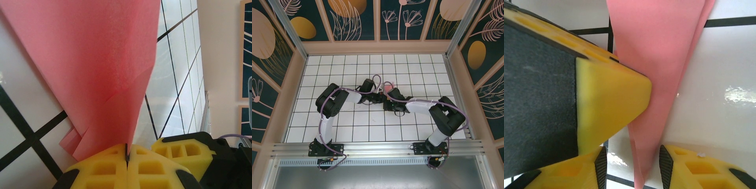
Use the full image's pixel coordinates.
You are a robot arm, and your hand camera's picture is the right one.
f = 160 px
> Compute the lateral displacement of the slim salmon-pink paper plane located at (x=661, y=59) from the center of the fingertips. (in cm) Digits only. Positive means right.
1.4
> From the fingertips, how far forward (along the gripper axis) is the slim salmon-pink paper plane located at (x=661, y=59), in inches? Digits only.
0.3
